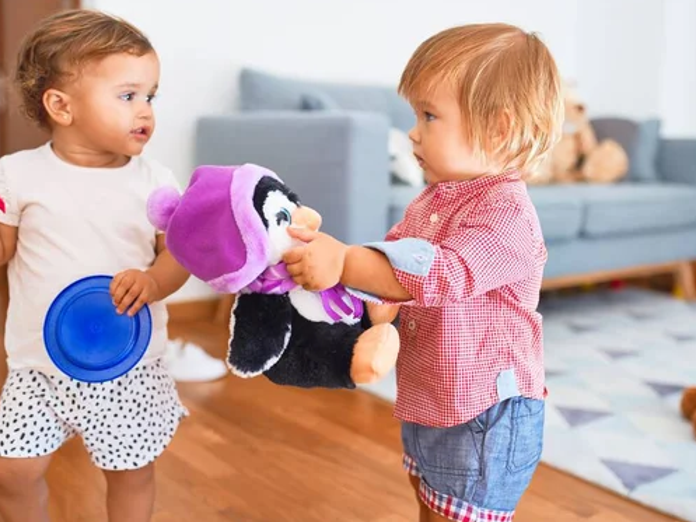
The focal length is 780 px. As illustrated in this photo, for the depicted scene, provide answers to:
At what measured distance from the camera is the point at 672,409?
77.5 inches

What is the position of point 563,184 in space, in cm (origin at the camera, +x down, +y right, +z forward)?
(-33, 91, 332)

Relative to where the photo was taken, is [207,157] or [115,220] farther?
[207,157]

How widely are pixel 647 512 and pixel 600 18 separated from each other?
10.9 ft

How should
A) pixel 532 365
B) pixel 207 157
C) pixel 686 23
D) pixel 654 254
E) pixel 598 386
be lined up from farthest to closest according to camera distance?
pixel 686 23
pixel 654 254
pixel 207 157
pixel 598 386
pixel 532 365

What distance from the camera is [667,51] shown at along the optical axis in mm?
3991

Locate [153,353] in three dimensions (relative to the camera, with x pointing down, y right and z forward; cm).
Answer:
(12, -26, 104)

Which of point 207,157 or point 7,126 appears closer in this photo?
point 207,157

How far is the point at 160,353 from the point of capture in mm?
1064

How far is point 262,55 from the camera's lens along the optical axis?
113 inches

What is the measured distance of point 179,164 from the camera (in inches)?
106

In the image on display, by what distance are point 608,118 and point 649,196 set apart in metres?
0.68

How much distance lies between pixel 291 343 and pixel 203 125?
190 centimetres

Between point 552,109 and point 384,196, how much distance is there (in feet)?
4.61

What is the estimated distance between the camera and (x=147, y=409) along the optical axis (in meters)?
1.04

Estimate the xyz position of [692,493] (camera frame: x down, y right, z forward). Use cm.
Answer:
(44, 66, 149)

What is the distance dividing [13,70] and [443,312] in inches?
26.1

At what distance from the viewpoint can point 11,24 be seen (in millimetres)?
3312

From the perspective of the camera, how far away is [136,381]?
1030 millimetres

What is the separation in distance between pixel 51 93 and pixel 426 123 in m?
0.48

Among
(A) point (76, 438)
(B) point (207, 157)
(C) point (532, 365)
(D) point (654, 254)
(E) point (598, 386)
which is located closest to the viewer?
(C) point (532, 365)

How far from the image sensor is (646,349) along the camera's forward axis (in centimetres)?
257

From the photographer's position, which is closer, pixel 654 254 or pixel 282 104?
pixel 282 104
